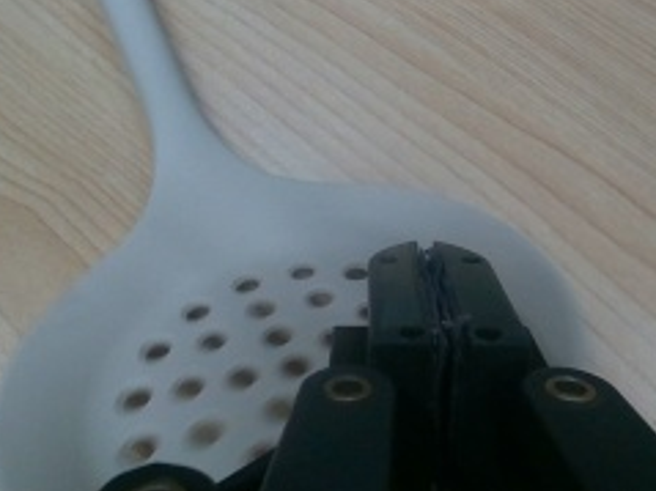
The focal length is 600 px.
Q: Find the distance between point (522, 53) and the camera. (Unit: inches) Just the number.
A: 7.5
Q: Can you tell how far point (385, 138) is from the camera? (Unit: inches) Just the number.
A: 6.8
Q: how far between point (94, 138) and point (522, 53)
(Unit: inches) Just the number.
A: 5.2
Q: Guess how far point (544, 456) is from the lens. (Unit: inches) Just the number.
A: 2.5
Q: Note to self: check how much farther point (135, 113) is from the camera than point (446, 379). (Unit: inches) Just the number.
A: 3.5
